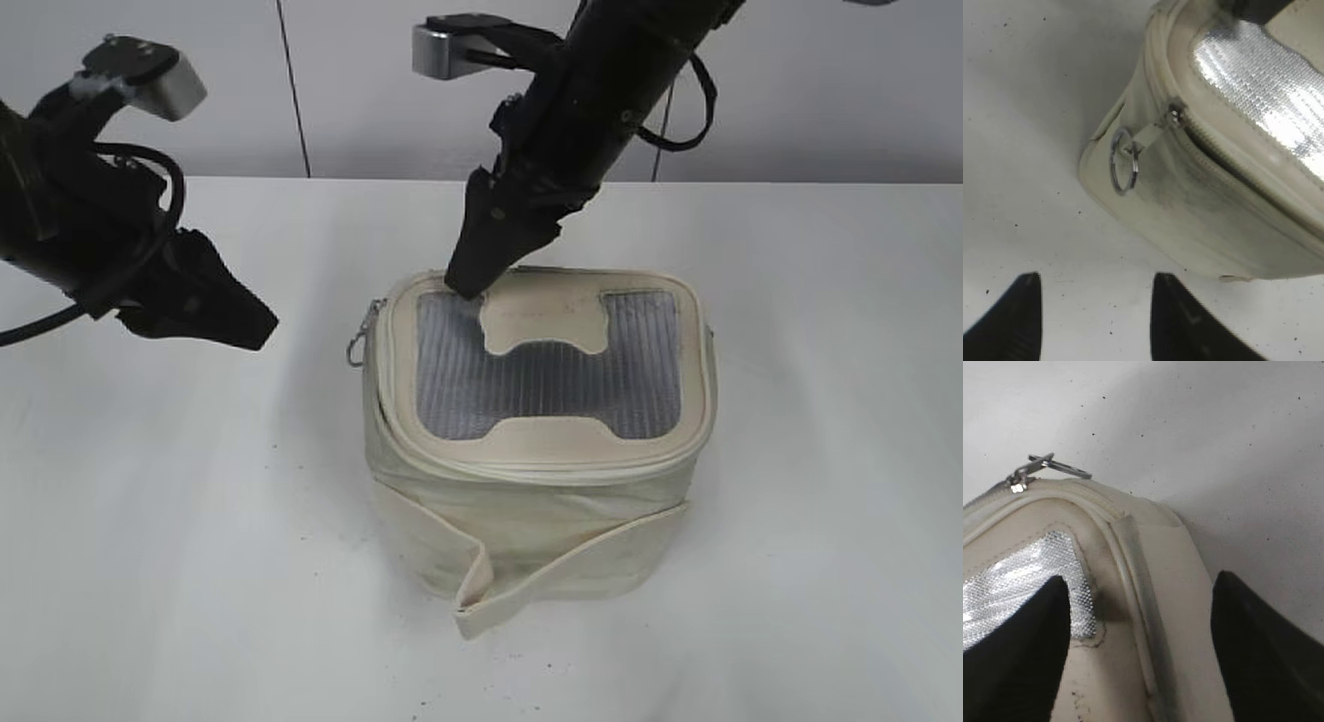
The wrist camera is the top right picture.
left or right from the jaws to the zipper at (1216, 149) = Right.
fingers-to-zipper at (1216, 149) vertical offset, gripper frame = 1.4 in up.
